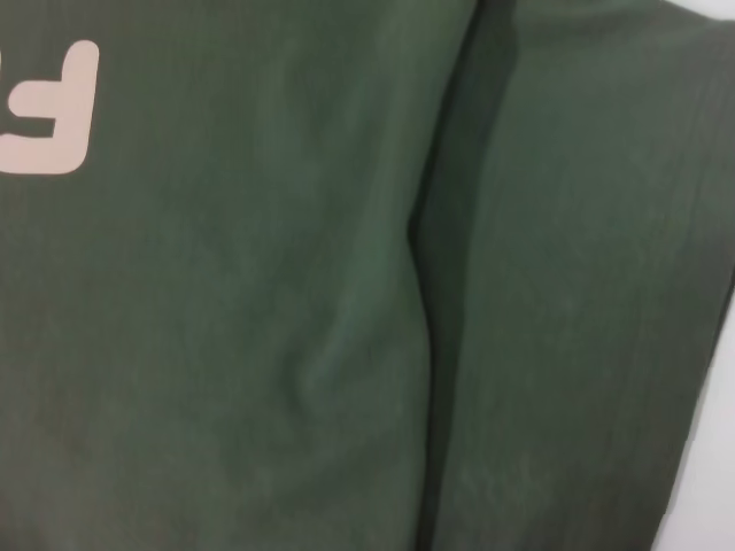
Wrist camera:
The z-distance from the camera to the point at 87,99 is 238 millimetres.
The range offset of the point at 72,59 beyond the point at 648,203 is 35 millimetres.
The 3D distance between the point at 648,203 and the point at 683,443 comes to 69 millimetres.
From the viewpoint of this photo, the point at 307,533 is 199 millimetres away.
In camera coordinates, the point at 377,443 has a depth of 200 millimetres.
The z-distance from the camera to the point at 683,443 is 195 millimetres.
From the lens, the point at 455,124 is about 217 millimetres away.
